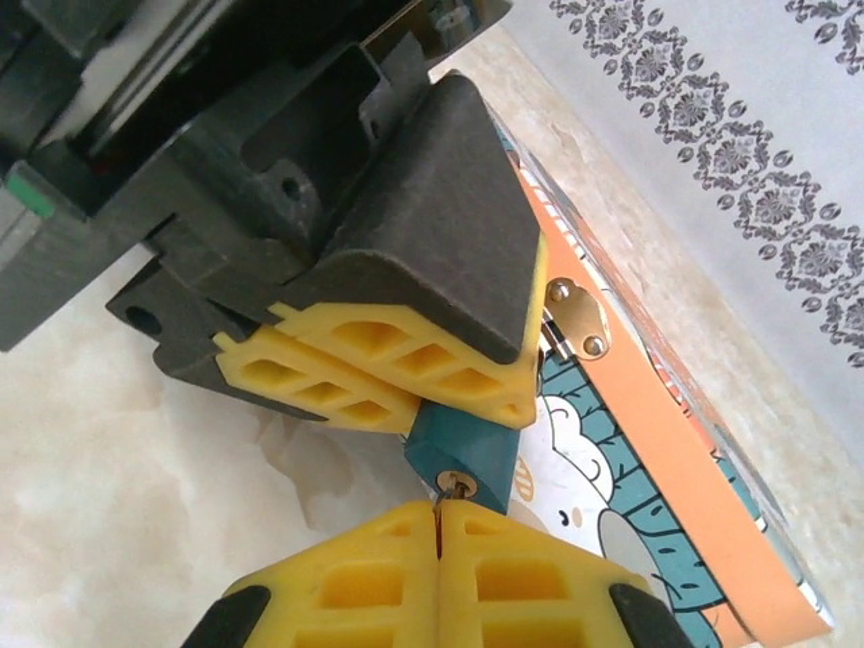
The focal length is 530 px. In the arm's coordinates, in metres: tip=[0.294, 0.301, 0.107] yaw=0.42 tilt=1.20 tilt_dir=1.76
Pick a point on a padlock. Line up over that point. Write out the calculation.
Padlock: at (471, 455)
Going straight down, the gripper lands at: (271, 625)
Offset right in the picture ≈ 0.007 m
Offset up in the picture ≈ 0.016 m
Picture right, in the arm's axes = (cos(yaw), sin(yaw)) = (cos(0.42), sin(0.42)) = (0.913, 0.408)
Picture up, in the arm's axes = (-sin(yaw), cos(yaw)) = (-0.408, 0.913)
Move = offset right × picture right + offset up × picture up = 0.007 × (0.913, 0.408) + 0.016 × (-0.408, 0.913) = (0.000, 0.017) m
Target = tip + move = (0.294, 0.301) + (0.000, 0.017) = (0.294, 0.318) m
Distance to move = √(0.000² + 0.017²) = 0.017 m
Already lined up (within 0.02 m)? 0.017 < 0.02, so yes
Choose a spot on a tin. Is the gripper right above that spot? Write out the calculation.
Tin: at (635, 461)
Going straight down, the gripper lands at: (271, 625)
Offset right in the picture ≈ 0.057 m
Offset up in the picture ≈ 0.026 m
Picture right, in the arm's axes = (cos(yaw), sin(yaw)) = (cos(0.42), sin(0.42)) = (0.913, 0.408)
Picture up, in the arm's axes = (-sin(yaw), cos(yaw)) = (-0.408, 0.913)
Move = offset right × picture right + offset up × picture up = 0.057 × (0.913, 0.408) + 0.026 × (-0.408, 0.913) = (0.041, 0.047) m
Target = tip + move = (0.294, 0.301) + (0.041, 0.047) = (0.335, 0.348) m
Distance to move = √(0.041² + 0.047²) = 0.062 m
Lined up (within 0.02 m)? 0.062 ≥ 0.02, so no
